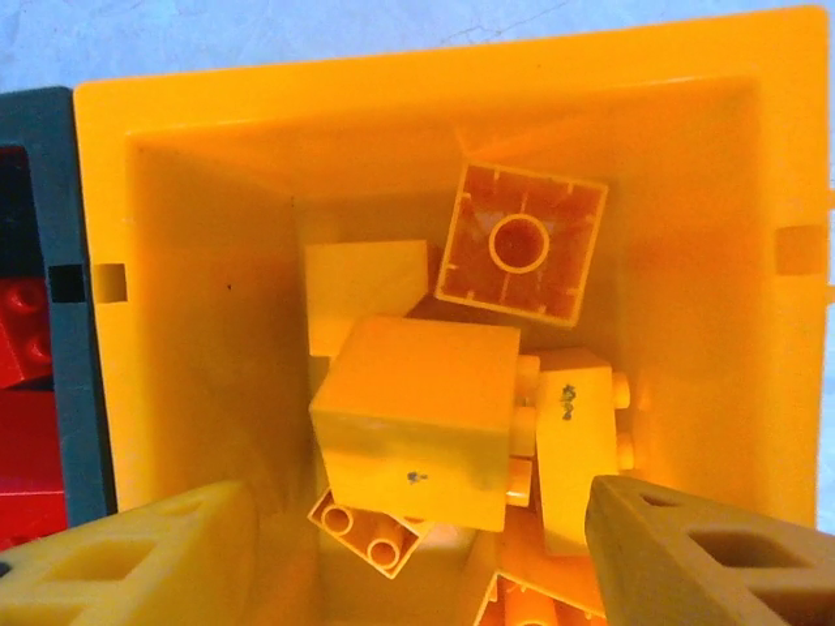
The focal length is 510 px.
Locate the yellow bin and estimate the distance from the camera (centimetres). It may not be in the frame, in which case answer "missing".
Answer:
(196,327), 10.4 centimetres
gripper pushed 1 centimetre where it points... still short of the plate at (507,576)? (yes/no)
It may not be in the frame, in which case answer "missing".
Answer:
missing
